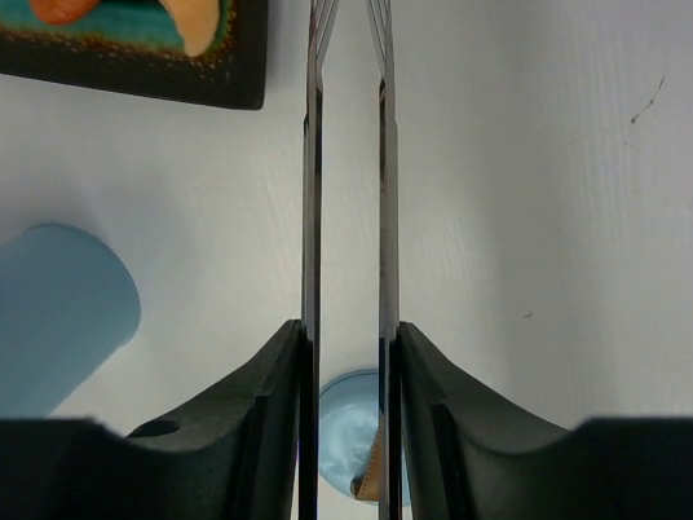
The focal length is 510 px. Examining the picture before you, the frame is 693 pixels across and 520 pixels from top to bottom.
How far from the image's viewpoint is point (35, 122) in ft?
1.042

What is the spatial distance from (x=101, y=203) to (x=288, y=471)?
0.280 meters

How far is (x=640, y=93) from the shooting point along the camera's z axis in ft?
0.796

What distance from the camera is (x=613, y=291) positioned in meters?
0.286

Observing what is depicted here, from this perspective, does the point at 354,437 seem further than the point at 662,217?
Yes

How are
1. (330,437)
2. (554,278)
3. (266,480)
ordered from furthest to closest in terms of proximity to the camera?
1. (330,437)
2. (554,278)
3. (266,480)

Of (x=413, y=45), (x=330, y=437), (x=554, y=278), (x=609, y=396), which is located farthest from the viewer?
(x=330, y=437)

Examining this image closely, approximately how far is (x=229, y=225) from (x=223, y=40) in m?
0.110

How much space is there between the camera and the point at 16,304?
278 millimetres

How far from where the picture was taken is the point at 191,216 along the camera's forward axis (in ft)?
1.059

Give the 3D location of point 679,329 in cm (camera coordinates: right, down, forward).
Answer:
(19.3, 4.0, 28.7)

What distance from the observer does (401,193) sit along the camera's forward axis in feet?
0.945

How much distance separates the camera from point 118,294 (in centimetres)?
34.3

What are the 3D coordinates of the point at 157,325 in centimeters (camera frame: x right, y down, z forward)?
(-13.7, 4.7, 36.6)

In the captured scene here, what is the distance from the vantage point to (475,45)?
249mm

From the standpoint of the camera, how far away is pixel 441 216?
289mm

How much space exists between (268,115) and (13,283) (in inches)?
6.77

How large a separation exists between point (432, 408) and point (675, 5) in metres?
0.241

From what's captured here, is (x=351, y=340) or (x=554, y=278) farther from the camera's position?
(x=351, y=340)

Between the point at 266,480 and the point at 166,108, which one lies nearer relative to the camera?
the point at 266,480

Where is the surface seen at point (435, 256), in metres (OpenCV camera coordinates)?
(0.052, -0.002, 0.300)

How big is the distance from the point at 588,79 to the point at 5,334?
32.3 cm

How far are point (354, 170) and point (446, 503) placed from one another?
0.235 meters
